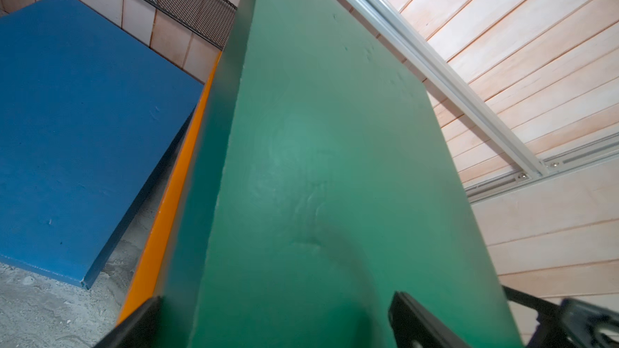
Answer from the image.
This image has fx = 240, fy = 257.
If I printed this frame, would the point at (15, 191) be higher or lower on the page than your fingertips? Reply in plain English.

The point at (15, 191) is higher in the frame.

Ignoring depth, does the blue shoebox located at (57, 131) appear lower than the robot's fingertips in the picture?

No.

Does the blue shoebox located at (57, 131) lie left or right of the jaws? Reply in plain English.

In this image, the blue shoebox located at (57, 131) sits on the gripper's left.

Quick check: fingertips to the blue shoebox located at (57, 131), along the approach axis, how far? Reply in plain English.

Only counting the approach direction, the blue shoebox located at (57, 131) is forward of the fingertip plane by 21.1 centimeters.

